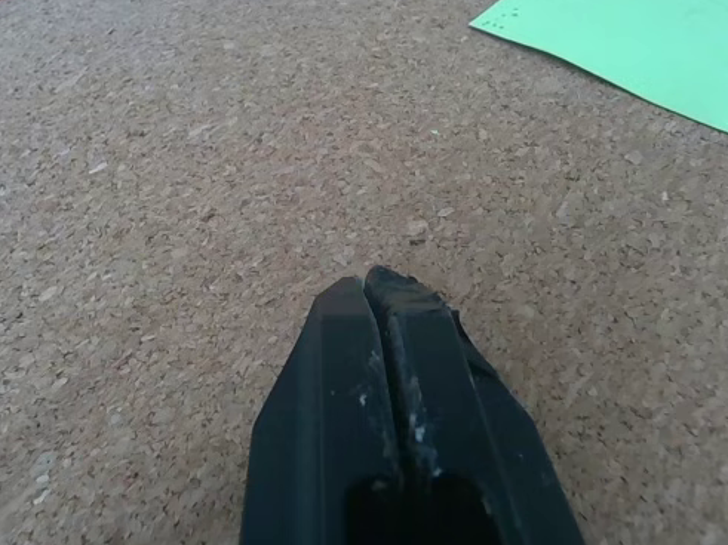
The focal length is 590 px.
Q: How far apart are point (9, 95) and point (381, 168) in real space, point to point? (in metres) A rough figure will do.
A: 0.11 m
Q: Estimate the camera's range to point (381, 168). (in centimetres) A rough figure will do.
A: 13 cm
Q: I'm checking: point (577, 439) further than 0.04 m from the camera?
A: yes
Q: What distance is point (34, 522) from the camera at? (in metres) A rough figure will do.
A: 0.09 m
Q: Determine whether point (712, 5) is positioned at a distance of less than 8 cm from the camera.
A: no
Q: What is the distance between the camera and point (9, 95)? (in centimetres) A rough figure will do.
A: 16 cm
